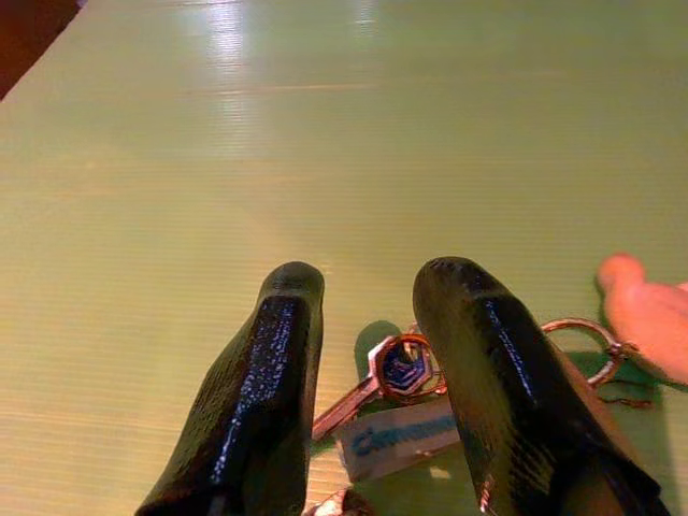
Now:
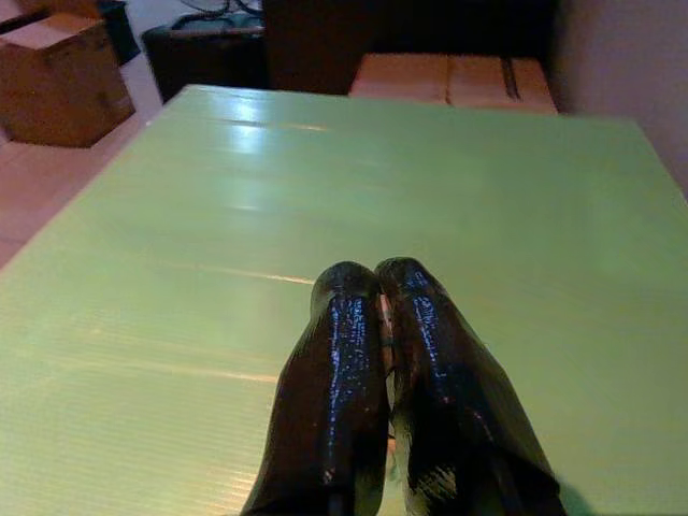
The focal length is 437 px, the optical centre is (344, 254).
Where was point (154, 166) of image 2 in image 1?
[86, 24]
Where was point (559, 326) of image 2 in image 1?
[616, 85]
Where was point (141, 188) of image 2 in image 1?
[74, 49]
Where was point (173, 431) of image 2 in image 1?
[140, 277]
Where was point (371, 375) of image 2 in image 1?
on the gripper
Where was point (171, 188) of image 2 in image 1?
[110, 42]
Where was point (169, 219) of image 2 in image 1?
[111, 72]
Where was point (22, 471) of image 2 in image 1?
out of view
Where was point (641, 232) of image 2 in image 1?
out of view
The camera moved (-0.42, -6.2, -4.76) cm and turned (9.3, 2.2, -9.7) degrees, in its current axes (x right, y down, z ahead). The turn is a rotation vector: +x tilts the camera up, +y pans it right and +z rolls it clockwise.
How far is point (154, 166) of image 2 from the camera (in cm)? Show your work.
In image 1: (86, 24)
Lens distortion: small
With the camera's turn undone = (86, 24) rotated by (-9.3, -2.2, 9.7) degrees = (118, 66)
Disparity in y = 66 - 166 = -100 px
Pixels from centre = 66 - 254 = -188 px
Depth = (focal length · move down - pixels from centre · move ahead) / disparity = (437 · (-6.2) - (-188) · (-4.76)) / (-100) = (-2709.4 - 894.88) / (-100) = -3604.28 / (-100) = 36.0 cm
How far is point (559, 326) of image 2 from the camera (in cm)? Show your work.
In image 1: (616, 85)
Lens distortion: small
With the camera's turn undone = (616, 85) rotated by (-9.3, -2.2, 9.7) degrees = (601, 208)
Disparity in y = 208 - 326 = -118 px
Pixels from centre = 208 - 254 = -46 px
Depth = (focal length · move down - pixels from centre · move ahead) / disparity = (437 · (-6.2) - (-46) · (-4.76)) / (-118) = (-2709.4 - 218.96) / (-118) = -2928.36 / (-118) = 24.8 cm
